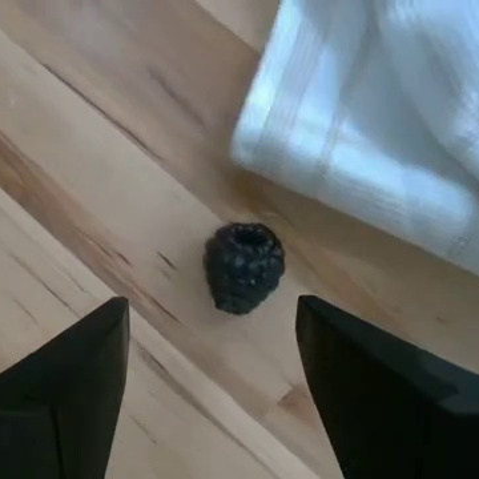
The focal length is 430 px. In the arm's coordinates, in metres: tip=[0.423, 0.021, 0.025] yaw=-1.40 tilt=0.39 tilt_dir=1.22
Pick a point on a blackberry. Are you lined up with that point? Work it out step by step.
Blackberry: pixel (245, 266)
Spot straight below the gripper: (228, 300)
Gap right in the picture ≈ 0.005 m
Gap up in the picture ≈ 0.010 m
Picture right, in the arm's axes = (cos(yaw), sin(yaw)) = (cos(-1.40), sin(-1.40)) = (0.170, -0.985)
Picture up, in the arm's axes = (-sin(yaw), cos(yaw)) = (0.985, 0.170)
Move = gap right × picture right + gap up × picture up = 0.005 × (0.170, -0.985) + 0.010 × (0.985, 0.170) = (0.011, -0.003) m
Goal = tip + move = (0.423, 0.021) + (0.011, -0.003) = (0.434, 0.018) m
Distance to move = √(0.011² + (-0.003)²) = 0.011 m
Lined up (within 0.02 m)? 0.011 < 0.02, so yes
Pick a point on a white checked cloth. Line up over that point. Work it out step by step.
White checked cloth: pixel (435, 120)
Spot straight below the gripper: (228, 300)
Gap right in the picture ≈ 0.048 m
Gap up in the picture ≈ 0.048 m
Picture right, in the arm's axes = (cos(yaw), sin(yaw)) = (cos(-1.40), sin(-1.40)) = (0.170, -0.985)
Picture up, in the arm's axes = (-sin(yaw), cos(yaw)) = (0.985, 0.170)
Move = gap right × picture right + gap up × picture up = 0.048 × (0.170, -0.985) + 0.048 × (0.985, 0.170) = (0.055, -0.039) m
Goal = tip + move = (0.423, 0.021) + (0.055, -0.039) = (0.478, -0.018) m
Distance to move = √(0.055² + (-0.039)²) = 0.067 m
Already lined up (within 0.02 m)? 0.067 ≥ 0.02, so no
